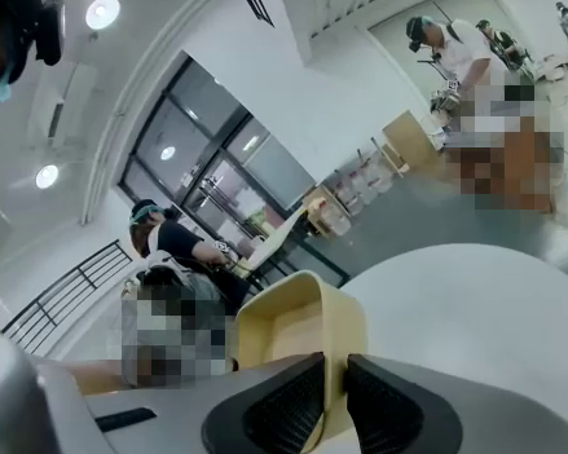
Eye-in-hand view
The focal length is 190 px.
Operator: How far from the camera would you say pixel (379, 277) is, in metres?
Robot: About 0.293 m.
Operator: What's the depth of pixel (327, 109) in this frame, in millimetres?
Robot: About 3082 mm.
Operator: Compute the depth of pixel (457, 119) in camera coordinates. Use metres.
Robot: About 0.869 m.
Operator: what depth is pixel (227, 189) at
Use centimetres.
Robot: About 424.0 cm.
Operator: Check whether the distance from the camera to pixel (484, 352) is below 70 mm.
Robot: Nope.
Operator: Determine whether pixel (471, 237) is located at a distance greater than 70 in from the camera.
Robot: Nope.
